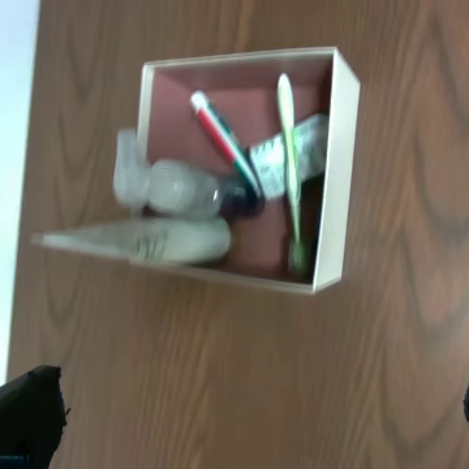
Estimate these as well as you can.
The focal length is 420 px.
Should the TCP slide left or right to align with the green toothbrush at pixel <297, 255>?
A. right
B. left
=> A. right
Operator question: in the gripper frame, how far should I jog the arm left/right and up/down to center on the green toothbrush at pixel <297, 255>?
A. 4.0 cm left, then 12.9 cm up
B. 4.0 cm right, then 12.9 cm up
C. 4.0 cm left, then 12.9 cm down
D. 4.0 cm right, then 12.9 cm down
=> D. 4.0 cm right, then 12.9 cm down
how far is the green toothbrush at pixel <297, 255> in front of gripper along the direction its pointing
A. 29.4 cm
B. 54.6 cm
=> A. 29.4 cm
